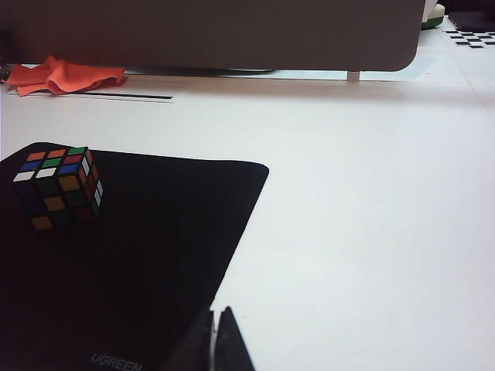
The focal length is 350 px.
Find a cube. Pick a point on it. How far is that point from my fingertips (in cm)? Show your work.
Where the fingertips would meet: pixel (219, 321), depth ≈ 9.6 cm
Cube: pixel (57, 183), depth ≈ 32.4 cm
Forward = object depth − fingertip depth = 32.4 − 9.6 = 22.8 cm
Right of the fingertips ≈ -16.9 cm
Down from the fingertips ≈ -3.8 cm
Total distance = √(forward² + right² + down²) = √(22.8² + (-16.9)² + (-3.8)²) = 28.6 cm
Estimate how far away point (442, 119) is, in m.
0.51
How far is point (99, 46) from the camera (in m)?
0.78
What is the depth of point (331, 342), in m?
0.23
